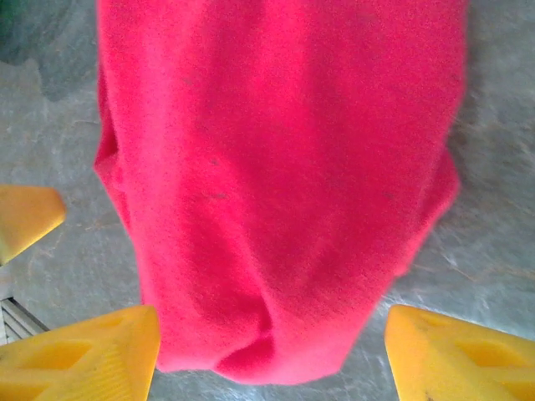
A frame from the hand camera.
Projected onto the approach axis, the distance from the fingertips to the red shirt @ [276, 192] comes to 1.0 in.
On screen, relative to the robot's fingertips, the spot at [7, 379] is lower.
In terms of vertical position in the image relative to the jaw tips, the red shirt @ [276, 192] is further up.
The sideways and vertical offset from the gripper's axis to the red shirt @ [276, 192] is 0.1 in right and 1.1 in up.
